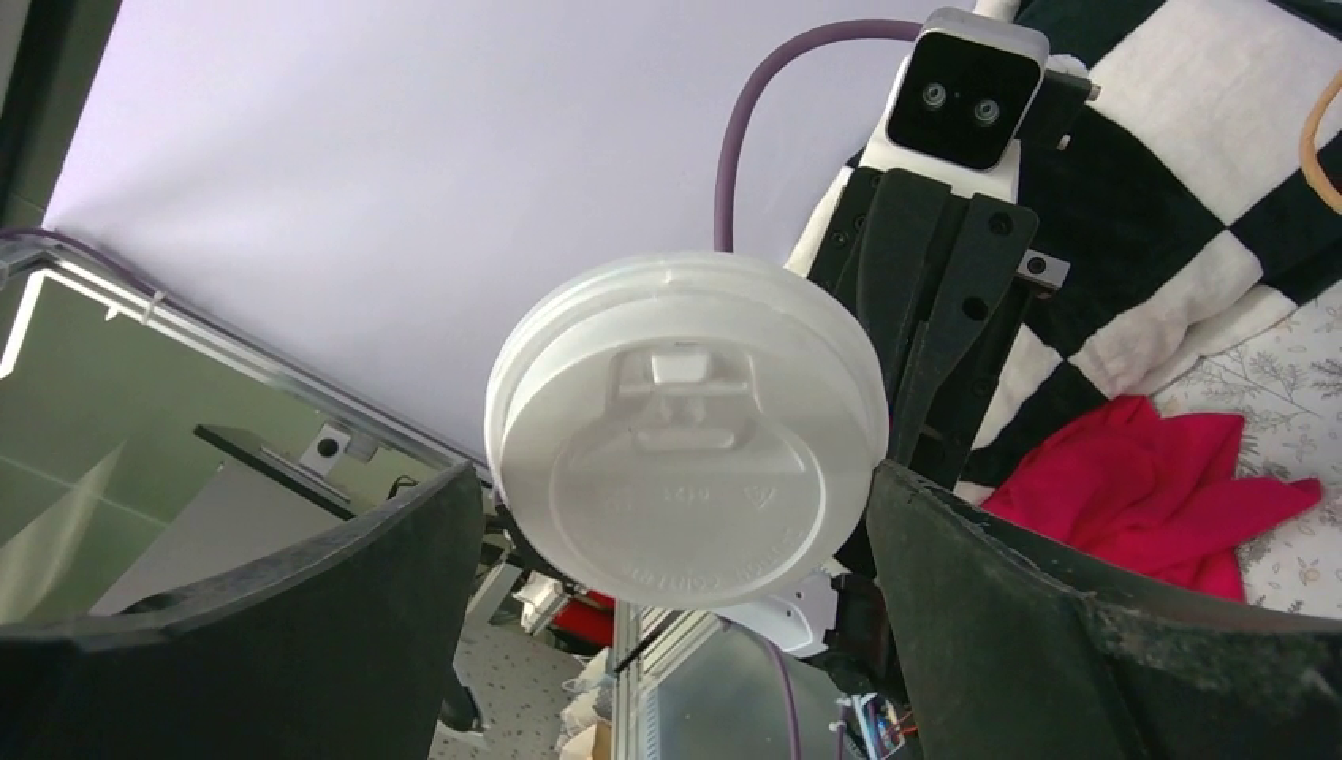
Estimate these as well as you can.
* **gripper opening for the round white lid at 687,420:** 8.3 cm
* **the round white lid at 687,420 range from camera:** 13.6 cm
